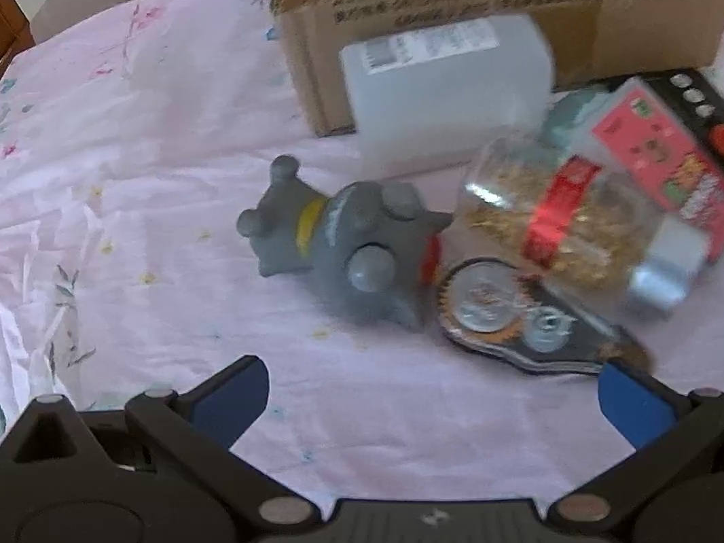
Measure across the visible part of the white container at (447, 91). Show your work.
Physical size ~ 8.4 cm
Edges: (351, 113), (554, 76)
Apparent size = sqrt((554 - 351)**2 + (113 - 76)**2) = 206 px
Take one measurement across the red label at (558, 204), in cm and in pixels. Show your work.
Physical size ~ 4.3 cm
Edges: (530, 260), (583, 158)
Apparent size = sqrt((583 - 530)**2 + (260 - 158)**2) = 115 px
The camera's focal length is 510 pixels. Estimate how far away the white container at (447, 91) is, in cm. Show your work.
Depth = focal length * physical size / apparent size = 510 * 8.4 / 206 = 20.8 cm
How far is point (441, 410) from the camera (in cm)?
17.3
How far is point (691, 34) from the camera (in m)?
0.25
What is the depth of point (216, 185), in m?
0.24
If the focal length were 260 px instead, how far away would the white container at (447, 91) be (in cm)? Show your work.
Depth = focal length * physical size / apparent size = 260 * 8.4 / 206 = 10.6 cm
